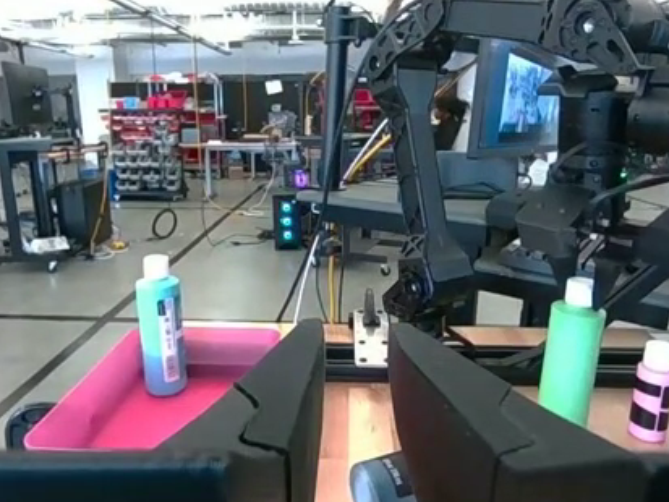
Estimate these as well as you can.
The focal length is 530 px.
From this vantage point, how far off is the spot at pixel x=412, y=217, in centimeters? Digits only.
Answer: 62.1
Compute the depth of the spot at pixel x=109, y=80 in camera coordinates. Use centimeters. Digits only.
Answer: 513.7
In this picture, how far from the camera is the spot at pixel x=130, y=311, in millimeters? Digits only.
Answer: 2991
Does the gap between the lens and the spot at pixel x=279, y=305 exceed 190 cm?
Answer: Yep
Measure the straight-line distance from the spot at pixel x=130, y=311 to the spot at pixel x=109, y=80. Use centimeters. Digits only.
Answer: 316.8
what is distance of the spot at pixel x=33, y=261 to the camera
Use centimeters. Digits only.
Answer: 374.7
